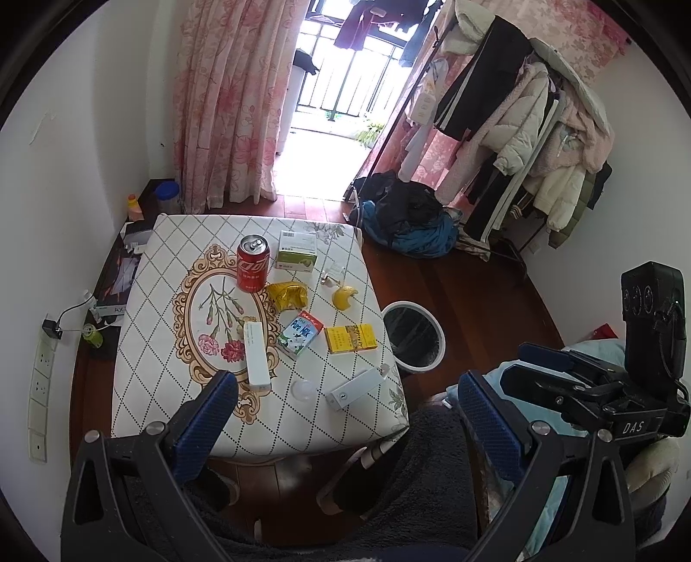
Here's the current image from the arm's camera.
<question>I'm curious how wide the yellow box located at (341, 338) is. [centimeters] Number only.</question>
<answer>5.6</answer>
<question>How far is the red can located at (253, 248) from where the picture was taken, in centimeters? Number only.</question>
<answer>47.2</answer>
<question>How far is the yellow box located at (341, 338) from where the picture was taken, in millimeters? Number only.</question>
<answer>542</answer>
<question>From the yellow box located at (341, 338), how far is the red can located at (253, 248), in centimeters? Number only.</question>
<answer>25.1</answer>
